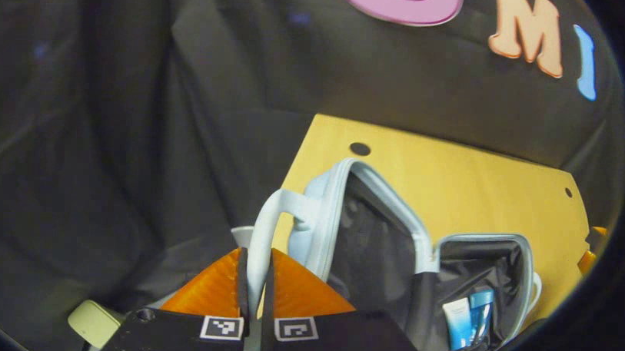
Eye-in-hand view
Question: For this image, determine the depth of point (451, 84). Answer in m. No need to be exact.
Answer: It's about 0.51 m away.

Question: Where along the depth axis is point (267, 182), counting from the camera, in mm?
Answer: It's about 928 mm away.

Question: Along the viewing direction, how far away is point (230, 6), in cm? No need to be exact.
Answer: 45 cm from the camera.

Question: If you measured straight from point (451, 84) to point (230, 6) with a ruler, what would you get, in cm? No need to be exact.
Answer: Straight line: 60 cm.

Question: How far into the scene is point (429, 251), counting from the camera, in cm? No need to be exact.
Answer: Close to 32 cm.

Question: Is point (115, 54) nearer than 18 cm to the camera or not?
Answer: No.

